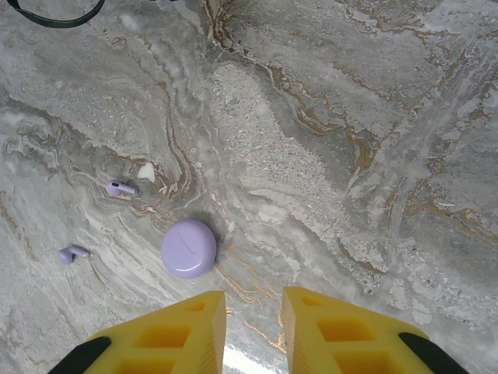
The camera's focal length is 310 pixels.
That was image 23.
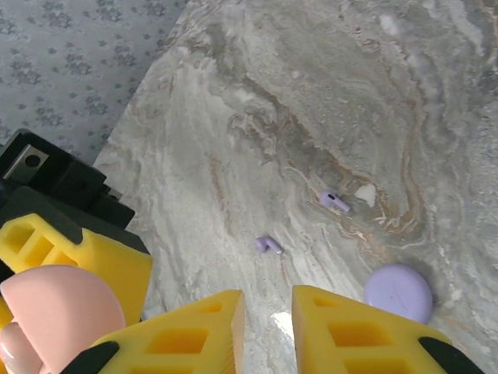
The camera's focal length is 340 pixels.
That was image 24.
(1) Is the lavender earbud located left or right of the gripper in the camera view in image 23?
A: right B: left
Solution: B
